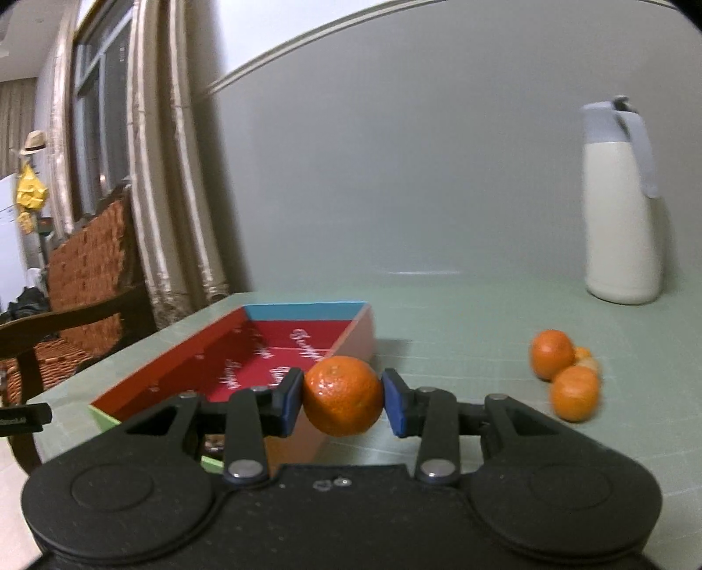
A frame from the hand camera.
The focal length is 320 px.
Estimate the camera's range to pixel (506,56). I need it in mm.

391

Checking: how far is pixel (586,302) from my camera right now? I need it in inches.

14.3

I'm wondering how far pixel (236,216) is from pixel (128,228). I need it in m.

0.379

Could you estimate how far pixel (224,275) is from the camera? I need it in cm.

81.4

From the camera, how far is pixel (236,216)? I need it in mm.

788

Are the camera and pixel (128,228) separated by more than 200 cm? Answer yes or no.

no

